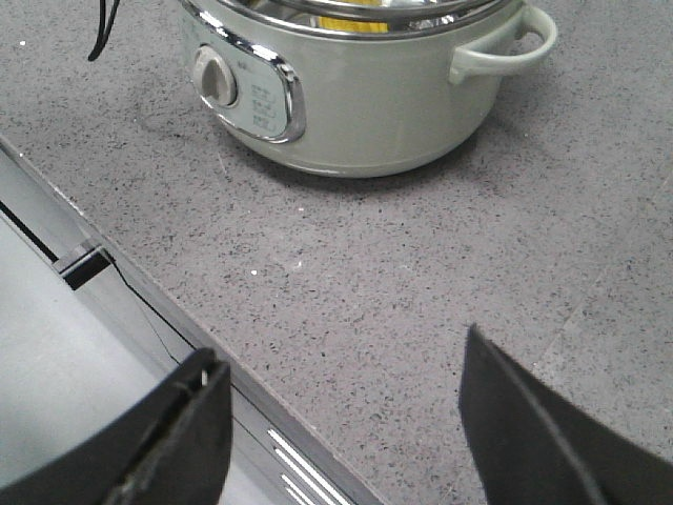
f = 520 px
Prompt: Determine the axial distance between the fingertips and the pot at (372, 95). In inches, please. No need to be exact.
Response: 9 inches

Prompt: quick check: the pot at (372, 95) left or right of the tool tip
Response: right

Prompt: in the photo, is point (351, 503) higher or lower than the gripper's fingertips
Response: lower

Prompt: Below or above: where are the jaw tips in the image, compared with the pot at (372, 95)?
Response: below

